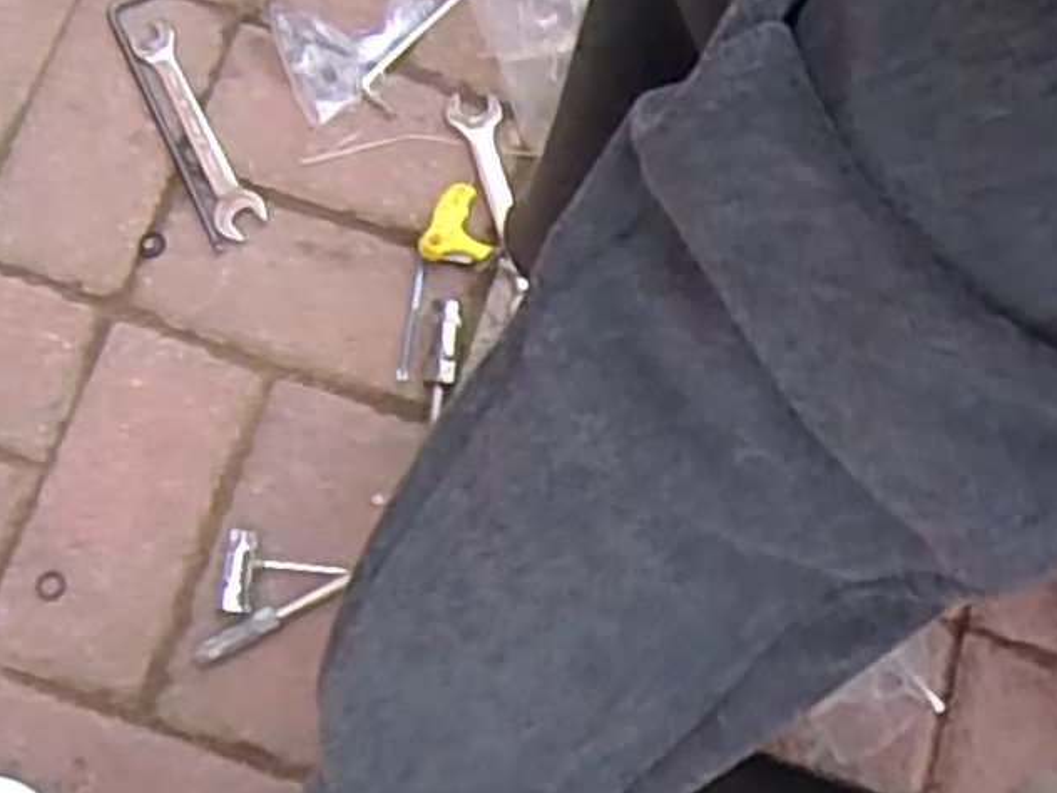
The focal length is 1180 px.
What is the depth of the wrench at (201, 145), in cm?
69.5
